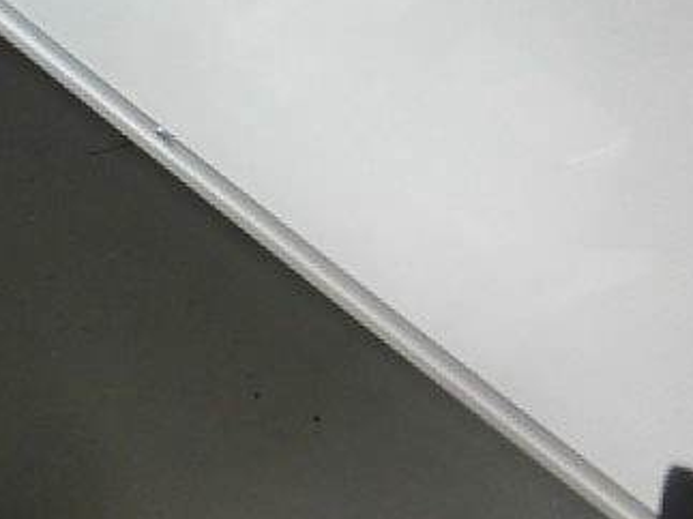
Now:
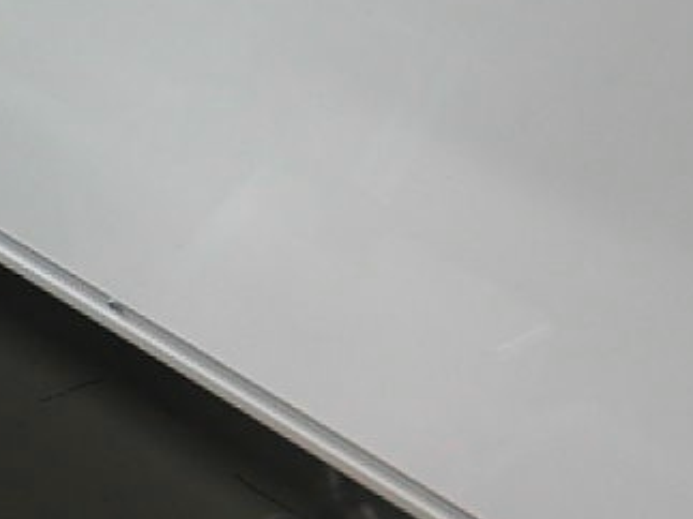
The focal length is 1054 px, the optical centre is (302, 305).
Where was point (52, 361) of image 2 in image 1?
hidden
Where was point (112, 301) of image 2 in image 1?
[161, 130]
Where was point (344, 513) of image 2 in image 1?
on the gripper
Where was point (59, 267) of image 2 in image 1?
[102, 77]
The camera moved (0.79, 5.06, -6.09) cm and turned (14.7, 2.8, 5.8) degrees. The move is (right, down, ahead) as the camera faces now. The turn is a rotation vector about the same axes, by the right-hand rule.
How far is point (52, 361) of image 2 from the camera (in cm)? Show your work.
In image 1: hidden, so can't triangulate
Depth by eye ≈ 128.9 cm
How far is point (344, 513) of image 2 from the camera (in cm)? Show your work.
In image 1: it moves with the camera, so can't triangulate
Depth by eye ≈ 11.6 cm
